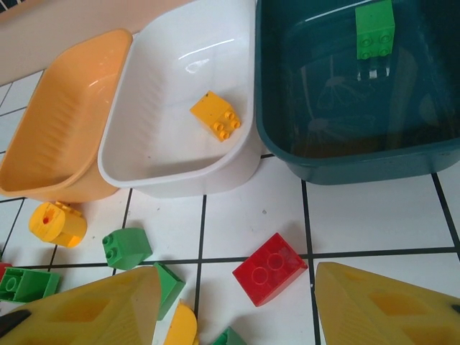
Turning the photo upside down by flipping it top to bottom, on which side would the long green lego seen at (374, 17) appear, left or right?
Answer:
right
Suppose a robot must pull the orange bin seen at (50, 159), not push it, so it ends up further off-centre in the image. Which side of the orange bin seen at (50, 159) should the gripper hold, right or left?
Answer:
left
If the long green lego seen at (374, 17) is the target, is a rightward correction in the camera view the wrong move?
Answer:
no
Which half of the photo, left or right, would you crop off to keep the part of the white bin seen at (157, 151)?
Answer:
right
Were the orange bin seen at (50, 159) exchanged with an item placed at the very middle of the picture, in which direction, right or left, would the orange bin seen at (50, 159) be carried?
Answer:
right
